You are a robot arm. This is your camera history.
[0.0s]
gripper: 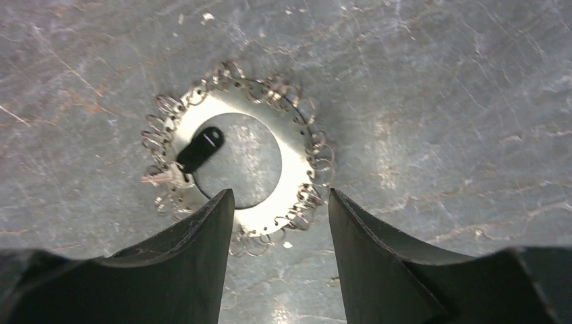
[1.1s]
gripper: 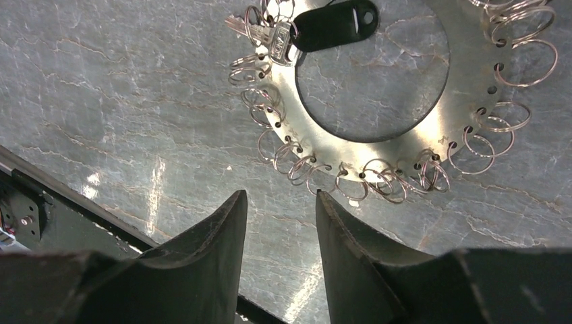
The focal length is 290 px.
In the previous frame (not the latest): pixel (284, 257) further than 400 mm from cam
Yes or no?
No

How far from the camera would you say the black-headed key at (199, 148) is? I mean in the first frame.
250 mm

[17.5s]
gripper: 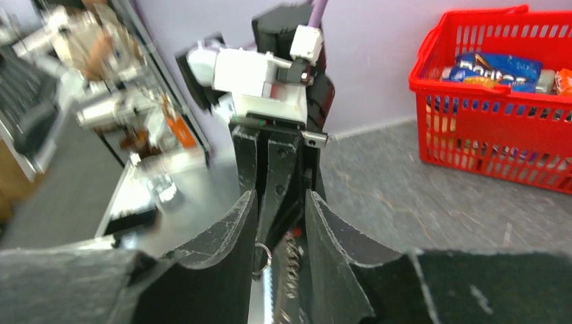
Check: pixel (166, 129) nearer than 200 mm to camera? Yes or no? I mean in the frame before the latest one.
No

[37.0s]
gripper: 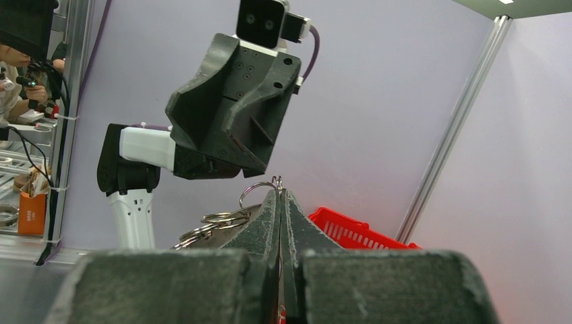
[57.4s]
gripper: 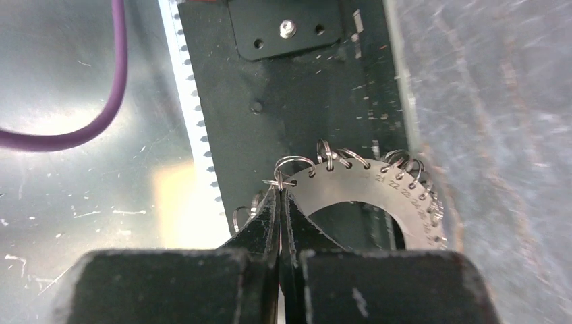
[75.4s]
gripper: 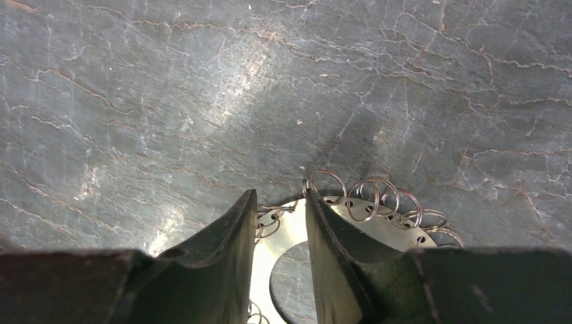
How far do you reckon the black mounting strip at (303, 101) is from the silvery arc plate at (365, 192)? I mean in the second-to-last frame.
72 mm

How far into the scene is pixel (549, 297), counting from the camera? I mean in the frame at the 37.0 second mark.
621 mm

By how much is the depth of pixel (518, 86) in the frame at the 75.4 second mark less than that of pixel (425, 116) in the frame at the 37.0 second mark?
756 mm

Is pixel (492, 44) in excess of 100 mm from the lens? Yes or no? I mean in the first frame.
Yes

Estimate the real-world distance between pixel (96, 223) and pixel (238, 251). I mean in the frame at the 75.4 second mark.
179 mm

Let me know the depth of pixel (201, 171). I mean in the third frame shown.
860 mm

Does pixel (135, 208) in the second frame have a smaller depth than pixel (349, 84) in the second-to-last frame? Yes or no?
No

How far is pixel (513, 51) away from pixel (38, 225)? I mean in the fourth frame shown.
1348 mm

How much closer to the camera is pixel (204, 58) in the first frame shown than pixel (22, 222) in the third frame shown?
1973 mm

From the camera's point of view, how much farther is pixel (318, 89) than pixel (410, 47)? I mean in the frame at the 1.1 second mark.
25 mm

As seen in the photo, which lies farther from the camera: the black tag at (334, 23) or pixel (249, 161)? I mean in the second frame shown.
Pixel (249, 161)

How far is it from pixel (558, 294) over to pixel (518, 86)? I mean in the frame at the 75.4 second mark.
137 mm

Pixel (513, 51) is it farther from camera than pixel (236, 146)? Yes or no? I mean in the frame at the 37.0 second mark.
Yes

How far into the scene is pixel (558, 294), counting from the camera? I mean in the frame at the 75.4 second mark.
31 mm

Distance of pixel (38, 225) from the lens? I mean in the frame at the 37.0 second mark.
738 mm

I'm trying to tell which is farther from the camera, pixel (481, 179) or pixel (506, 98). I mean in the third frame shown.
Pixel (481, 179)

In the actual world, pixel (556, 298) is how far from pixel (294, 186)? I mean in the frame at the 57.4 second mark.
201 mm

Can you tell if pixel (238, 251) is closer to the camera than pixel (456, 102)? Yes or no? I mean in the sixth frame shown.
Yes

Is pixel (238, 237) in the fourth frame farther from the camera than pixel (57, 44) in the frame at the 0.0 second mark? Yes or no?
No

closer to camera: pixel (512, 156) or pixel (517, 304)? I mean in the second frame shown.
Pixel (517, 304)

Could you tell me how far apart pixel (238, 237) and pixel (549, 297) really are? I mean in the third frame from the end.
834 mm

